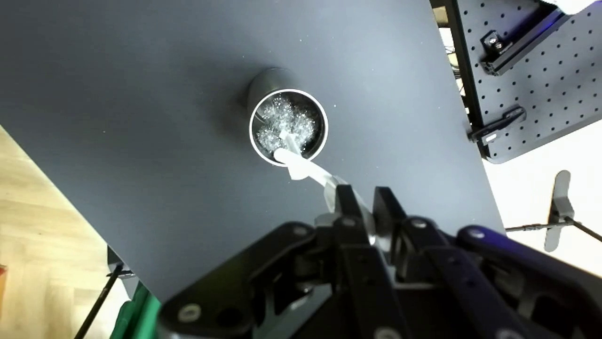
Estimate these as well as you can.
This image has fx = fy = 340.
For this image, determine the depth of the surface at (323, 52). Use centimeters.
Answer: 56.9 cm
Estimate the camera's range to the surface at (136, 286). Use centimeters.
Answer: 133.3 cm
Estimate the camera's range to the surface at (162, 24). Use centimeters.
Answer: 52.4 cm
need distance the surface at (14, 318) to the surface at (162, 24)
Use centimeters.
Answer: 164.2 cm
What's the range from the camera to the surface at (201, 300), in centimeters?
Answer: 8.7 cm
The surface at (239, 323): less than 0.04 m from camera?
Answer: No
